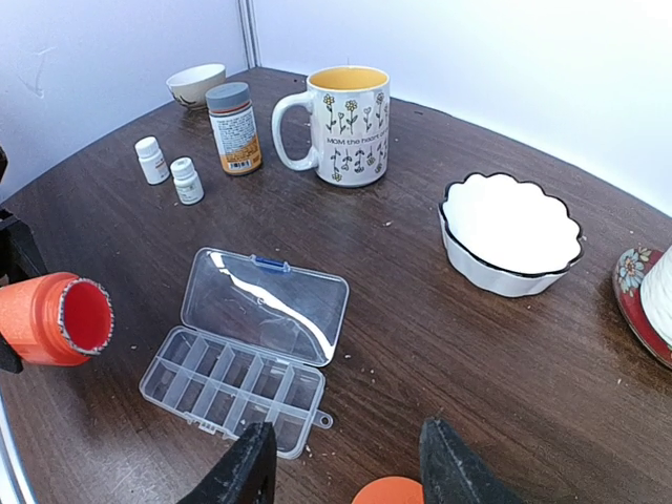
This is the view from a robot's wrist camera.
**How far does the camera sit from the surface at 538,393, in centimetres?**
22.3 cm.

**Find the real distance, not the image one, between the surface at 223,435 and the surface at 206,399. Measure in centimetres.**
2.8 cm.

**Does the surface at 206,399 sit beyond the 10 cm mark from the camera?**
Yes.

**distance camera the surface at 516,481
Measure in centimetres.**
18.1 cm.

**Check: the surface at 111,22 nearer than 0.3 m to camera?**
No.

